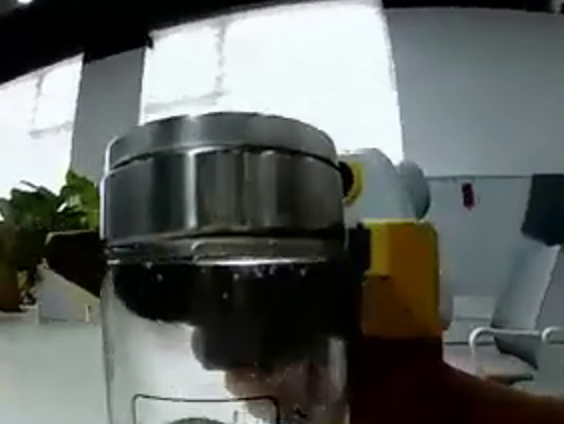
Query: How far is pixel (309, 405) from where the picture was taken? Use a full sentence.
Result: In camera coordinates, pixel (309, 405) has a depth of 0.07m.
Query: Can you tell how far pixel (231, 93) is from the camera? Use a full sentence.
Result: Pixel (231, 93) appears at a camera distance of 2.67m.
Query: Given 5m, is pixel (199, 21) nearer the camera than that?
Result: Yes
